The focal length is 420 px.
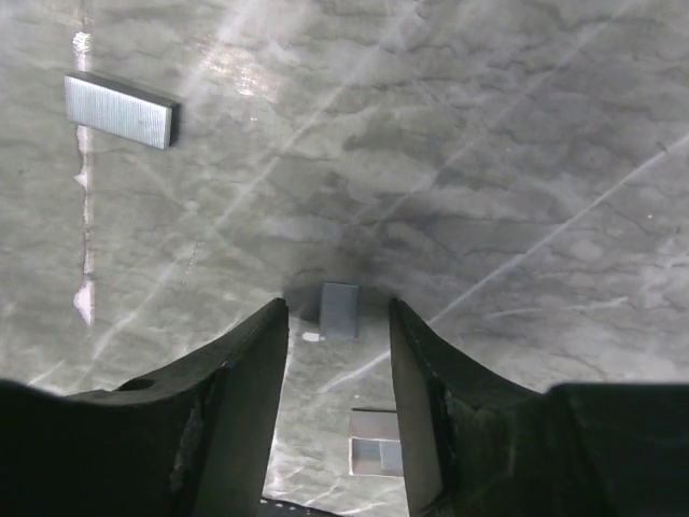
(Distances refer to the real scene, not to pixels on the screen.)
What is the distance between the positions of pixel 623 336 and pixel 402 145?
107mm

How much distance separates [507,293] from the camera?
0.468 ft

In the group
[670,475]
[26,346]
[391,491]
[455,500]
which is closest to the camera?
[670,475]

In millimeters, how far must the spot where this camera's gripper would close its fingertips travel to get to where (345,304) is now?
3

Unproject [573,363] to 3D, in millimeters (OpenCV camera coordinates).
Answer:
(84, 41, 159)

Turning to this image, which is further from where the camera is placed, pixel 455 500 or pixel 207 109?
pixel 207 109

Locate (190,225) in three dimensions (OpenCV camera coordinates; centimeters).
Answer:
(-5.3, -1.0, 13.7)

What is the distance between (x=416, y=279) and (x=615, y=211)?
62 millimetres

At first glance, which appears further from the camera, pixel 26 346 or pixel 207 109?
pixel 26 346

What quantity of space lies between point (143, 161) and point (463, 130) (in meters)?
0.092

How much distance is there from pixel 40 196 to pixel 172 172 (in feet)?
0.156

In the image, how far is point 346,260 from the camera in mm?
140

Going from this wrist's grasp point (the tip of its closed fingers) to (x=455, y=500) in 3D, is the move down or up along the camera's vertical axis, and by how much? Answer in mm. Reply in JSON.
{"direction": "down", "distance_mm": 18}

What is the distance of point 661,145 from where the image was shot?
0.364ft

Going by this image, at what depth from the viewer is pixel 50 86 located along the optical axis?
114 mm

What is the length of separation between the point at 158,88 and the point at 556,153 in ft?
0.356

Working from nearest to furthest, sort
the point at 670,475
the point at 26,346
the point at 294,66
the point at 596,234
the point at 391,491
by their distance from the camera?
the point at 670,475 → the point at 294,66 → the point at 596,234 → the point at 26,346 → the point at 391,491

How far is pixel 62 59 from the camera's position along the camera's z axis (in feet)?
0.360

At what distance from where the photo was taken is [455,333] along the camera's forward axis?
0.508 feet

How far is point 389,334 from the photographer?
15.8 cm

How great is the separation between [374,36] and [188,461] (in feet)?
0.317

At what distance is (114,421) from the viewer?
4.6cm

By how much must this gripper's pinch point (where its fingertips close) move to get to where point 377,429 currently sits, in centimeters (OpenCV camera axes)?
(1.6, 5.9, 3.9)

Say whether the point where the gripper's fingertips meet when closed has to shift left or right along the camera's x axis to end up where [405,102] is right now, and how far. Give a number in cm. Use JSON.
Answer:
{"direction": "right", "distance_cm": 1.9}

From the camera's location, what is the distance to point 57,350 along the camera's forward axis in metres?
0.178

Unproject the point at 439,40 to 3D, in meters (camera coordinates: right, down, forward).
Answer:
(0.021, -0.052, 0.101)
